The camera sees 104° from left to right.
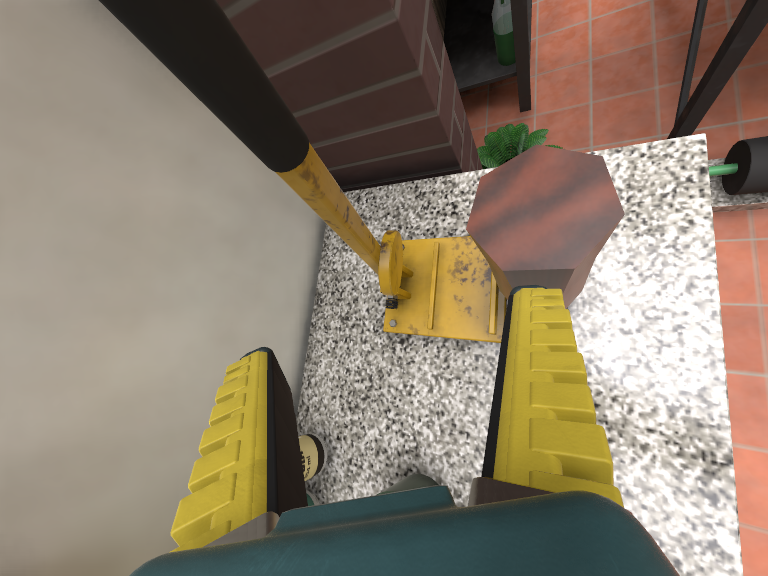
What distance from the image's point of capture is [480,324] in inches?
16.86

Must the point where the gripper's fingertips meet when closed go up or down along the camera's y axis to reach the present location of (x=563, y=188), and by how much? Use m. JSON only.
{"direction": "up", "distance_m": 0.082}

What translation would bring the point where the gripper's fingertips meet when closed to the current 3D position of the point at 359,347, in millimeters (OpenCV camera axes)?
(-47, 79, 391)

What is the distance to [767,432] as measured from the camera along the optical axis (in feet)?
2.663

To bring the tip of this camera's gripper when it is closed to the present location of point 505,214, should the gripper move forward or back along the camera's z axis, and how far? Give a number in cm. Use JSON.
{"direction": "forward", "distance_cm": 4.2}

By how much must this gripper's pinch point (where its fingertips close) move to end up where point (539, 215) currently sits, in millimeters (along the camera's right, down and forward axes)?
(85, -68, 33)

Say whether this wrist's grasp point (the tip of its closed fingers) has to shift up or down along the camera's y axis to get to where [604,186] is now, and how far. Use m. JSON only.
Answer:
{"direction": "up", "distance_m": 0.080}

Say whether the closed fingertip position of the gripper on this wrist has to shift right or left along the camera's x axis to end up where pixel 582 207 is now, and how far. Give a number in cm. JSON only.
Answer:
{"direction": "right", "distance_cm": 10.4}

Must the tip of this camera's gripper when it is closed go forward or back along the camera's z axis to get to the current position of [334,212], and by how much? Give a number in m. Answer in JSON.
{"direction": "forward", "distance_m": 0.069}

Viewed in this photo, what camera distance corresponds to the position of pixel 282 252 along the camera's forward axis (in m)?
0.537

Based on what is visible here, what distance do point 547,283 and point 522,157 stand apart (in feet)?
0.268

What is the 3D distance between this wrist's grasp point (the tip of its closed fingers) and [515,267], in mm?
88

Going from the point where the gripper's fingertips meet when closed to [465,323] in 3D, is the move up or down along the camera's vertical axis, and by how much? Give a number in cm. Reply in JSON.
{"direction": "down", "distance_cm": 2.6}

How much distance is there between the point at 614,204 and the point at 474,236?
0.234 ft

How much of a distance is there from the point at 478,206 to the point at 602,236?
68 mm

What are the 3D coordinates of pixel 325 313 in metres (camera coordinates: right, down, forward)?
(-0.114, 0.050, 0.579)

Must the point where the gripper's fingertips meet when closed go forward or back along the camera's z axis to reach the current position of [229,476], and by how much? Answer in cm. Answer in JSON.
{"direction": "back", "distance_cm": 6.6}

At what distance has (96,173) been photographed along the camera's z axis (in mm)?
312

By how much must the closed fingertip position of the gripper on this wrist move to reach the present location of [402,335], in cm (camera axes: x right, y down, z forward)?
(2.7, 5.3, 35.8)

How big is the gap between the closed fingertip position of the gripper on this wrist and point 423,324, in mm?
336
